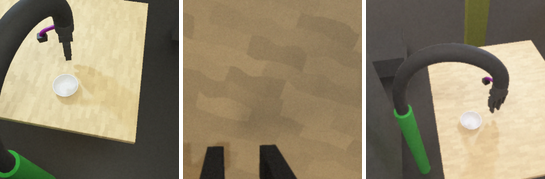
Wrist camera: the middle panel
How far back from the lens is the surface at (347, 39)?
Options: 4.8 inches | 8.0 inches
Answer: 8.0 inches
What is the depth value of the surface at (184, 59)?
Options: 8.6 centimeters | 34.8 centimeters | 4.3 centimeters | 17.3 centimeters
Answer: 17.3 centimeters
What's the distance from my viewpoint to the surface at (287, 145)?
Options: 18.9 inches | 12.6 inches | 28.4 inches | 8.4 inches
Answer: 8.4 inches
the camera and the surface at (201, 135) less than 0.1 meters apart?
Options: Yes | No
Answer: No
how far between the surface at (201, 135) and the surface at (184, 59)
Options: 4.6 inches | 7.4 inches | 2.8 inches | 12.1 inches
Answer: 2.8 inches
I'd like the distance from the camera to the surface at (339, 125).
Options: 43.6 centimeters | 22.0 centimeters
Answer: 22.0 centimeters
